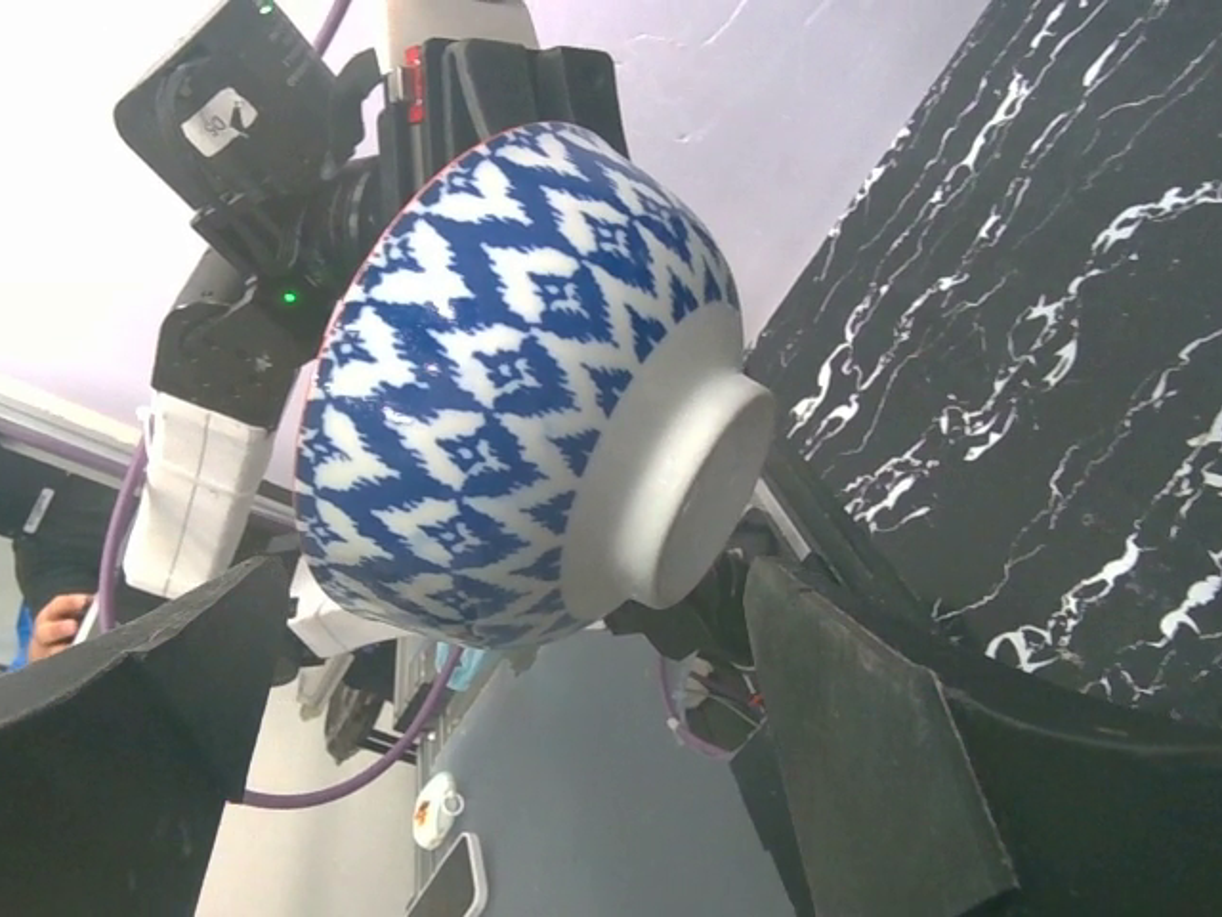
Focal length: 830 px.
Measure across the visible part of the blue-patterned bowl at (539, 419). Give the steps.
Actual span ≈ 9.6 cm
Edges: (455, 641), (631, 164)
Span in pixels = √((631 − 455)² + (641 − 164)²) = 508 px
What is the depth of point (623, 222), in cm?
14.2
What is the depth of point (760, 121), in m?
0.66
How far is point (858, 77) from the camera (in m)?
0.65
